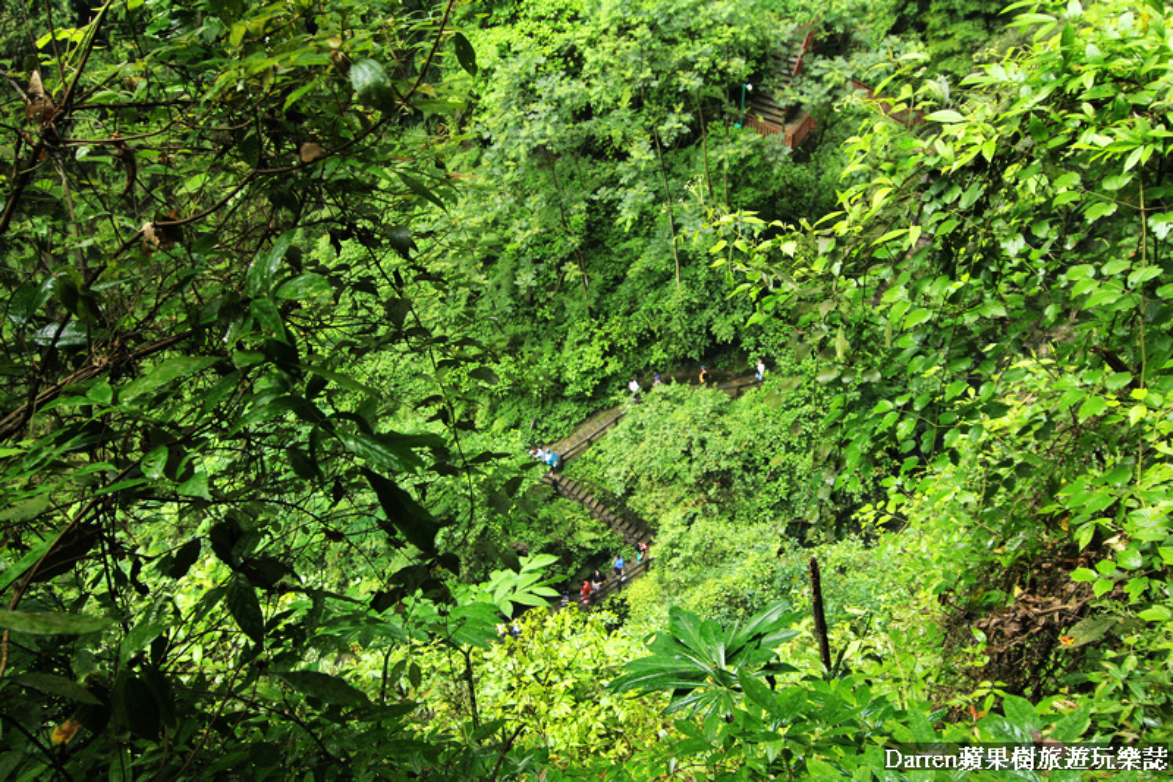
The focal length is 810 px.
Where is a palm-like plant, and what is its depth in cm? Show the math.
Position in the image: (708, 659)
Endpoints: (612, 688), (796, 633)
Size in pixels = √((796 − 612)² + (688 − 633)²) = 192 px
Actual size ≈ 60.0 cm
Distance from the camera = focal length × actual size / size in pixels = 810 × 60.0 / 192 = 253.1 cm
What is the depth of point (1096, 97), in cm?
281.8
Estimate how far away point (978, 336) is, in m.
3.089
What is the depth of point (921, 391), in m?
3.165
